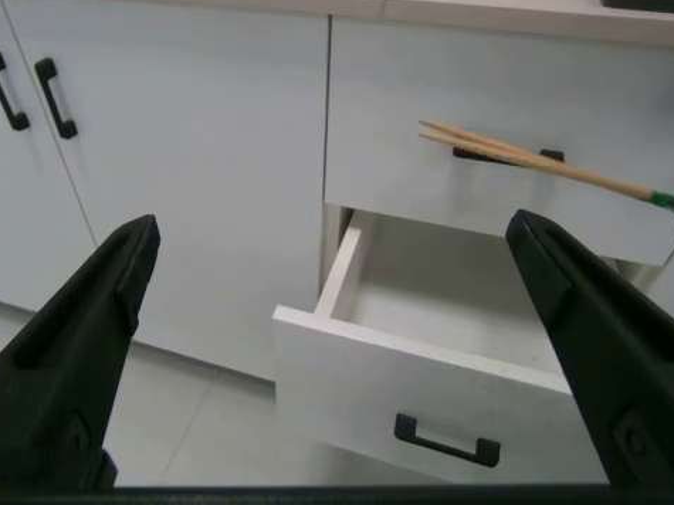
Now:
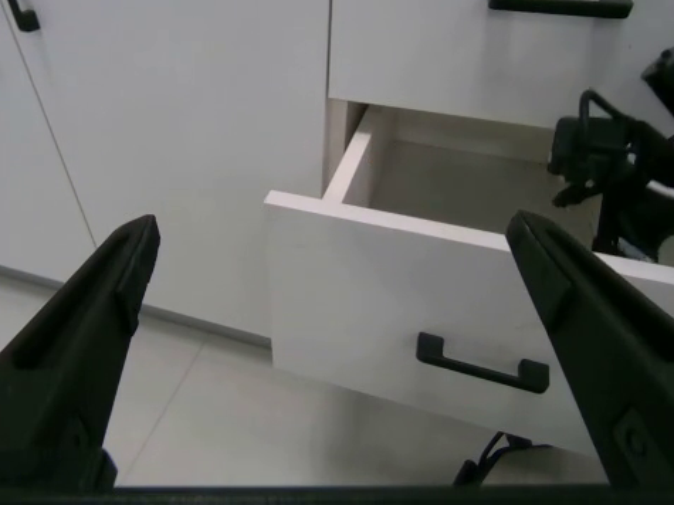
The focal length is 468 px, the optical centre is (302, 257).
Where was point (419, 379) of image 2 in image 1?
[397, 447]
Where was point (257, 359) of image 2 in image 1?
[261, 396]
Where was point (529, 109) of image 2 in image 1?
[490, 225]
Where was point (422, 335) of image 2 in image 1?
[399, 416]
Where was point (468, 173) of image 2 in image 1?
[448, 243]
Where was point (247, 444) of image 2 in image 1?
[252, 476]
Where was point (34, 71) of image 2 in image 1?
[71, 165]
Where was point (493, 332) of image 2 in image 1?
[453, 420]
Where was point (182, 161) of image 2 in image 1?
[198, 241]
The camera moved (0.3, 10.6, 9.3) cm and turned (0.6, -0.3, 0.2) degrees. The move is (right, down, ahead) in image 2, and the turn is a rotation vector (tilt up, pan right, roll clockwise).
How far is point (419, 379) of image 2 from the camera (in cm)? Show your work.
In image 1: (397, 447)
Lens distortion: small
Corrected for the turn = (397, 447) rotated by (-0.6, 0.3, -0.2) degrees = (401, 453)
Shift in y = 453 - 379 = 74 px
Pixels from centre = 453 - 257 = 196 px
Depth = (focal length · move down - pixels from centre · move ahead) / shift = (468 · 10.6 - 196 · 9.3) / 74 = (4960.8 - 1822.8) / 74 = 3138 / 74 = 42.4 cm
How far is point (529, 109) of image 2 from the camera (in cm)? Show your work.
In image 1: (490, 225)
Lens distortion: small
Corrected for the turn = (490, 225) rotated by (-0.6, 0.3, -0.2) degrees = (493, 229)
Shift in y = 229 - 109 = 120 px
Pixels from centre = 229 - 257 = -28 px
Depth = (focal length · move down - pixels from centre · move ahead) / shift = (468 · 10.6 - (-28) · 9.3) / 120 = (4960.8 - (-260.4)) / 120 = 5221.2 / 120 = 43.5 cm
